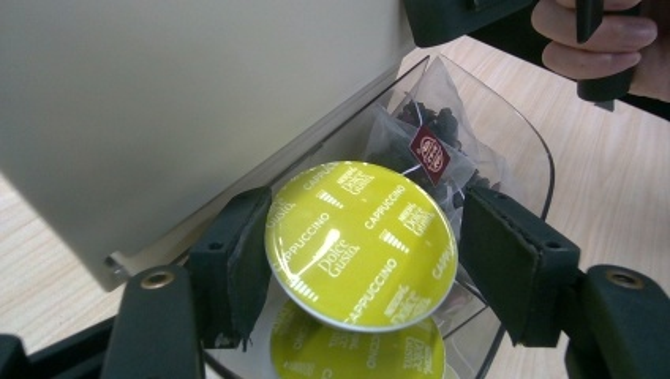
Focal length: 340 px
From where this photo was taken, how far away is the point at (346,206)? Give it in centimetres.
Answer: About 9.1 centimetres from the camera.
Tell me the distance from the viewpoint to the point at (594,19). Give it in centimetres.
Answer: About 12.8 centimetres.
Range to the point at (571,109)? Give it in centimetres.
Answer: Around 37.0 centimetres.
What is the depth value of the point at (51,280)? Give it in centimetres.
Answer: Depth: 19.3 centimetres.
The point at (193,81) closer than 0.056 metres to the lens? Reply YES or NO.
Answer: NO
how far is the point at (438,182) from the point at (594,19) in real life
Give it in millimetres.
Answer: I'd say 83 millimetres.
